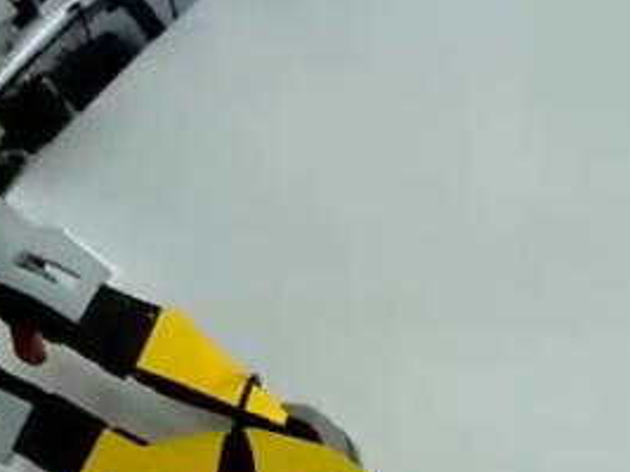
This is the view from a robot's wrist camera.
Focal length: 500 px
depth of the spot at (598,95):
20 centimeters
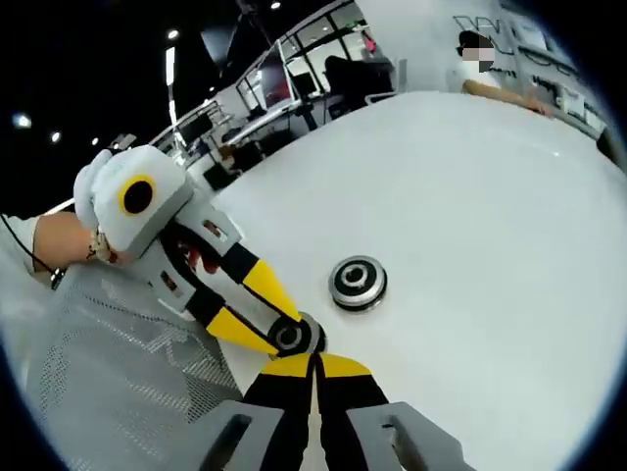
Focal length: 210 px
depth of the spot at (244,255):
14 centimeters
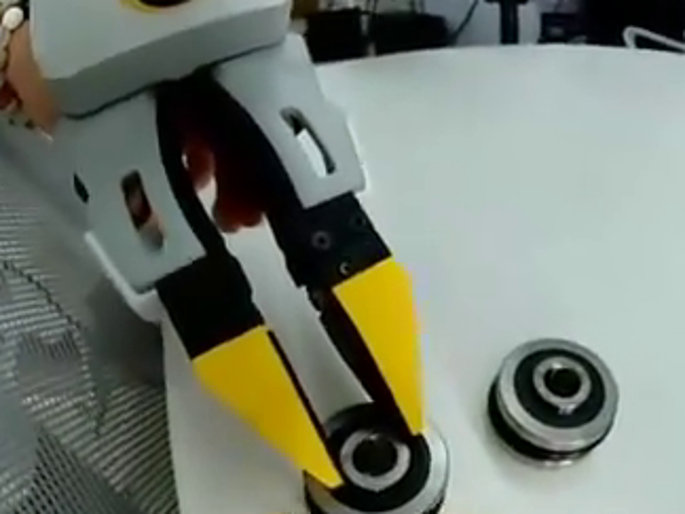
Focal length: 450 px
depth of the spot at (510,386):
13 centimeters
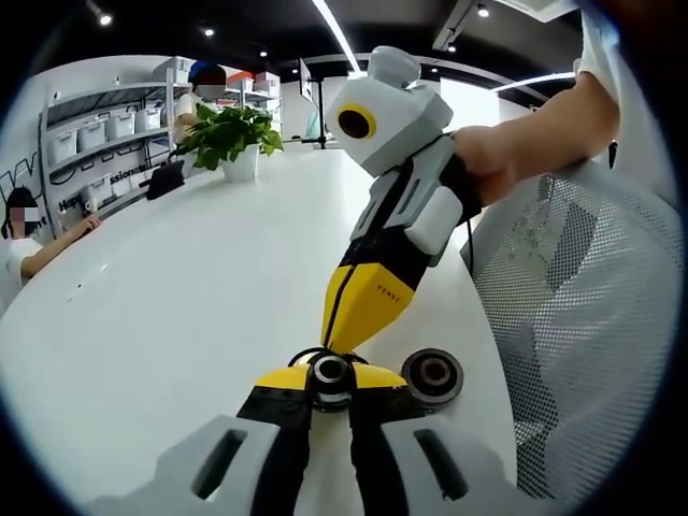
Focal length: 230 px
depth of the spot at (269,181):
67 centimeters
